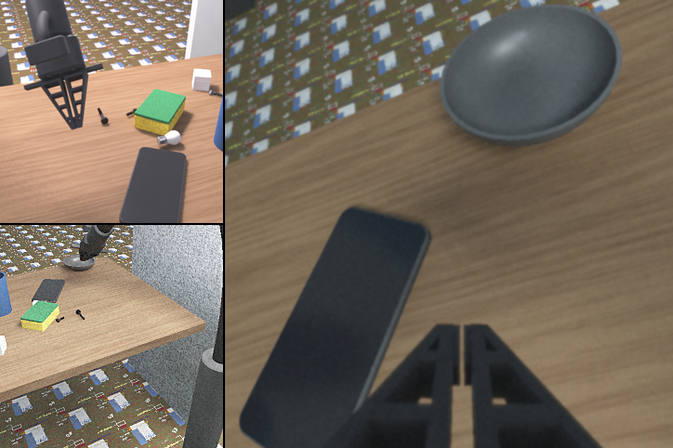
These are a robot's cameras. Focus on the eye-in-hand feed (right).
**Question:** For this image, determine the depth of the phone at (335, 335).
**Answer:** about 205 mm

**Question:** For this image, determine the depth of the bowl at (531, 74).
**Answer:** about 249 mm

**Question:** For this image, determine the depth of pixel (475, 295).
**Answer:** about 197 mm

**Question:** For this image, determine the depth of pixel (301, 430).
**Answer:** about 187 mm

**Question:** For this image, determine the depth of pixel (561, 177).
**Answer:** about 212 mm

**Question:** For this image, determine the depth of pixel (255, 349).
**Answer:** about 229 mm

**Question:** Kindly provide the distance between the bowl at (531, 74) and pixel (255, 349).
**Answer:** about 285 mm

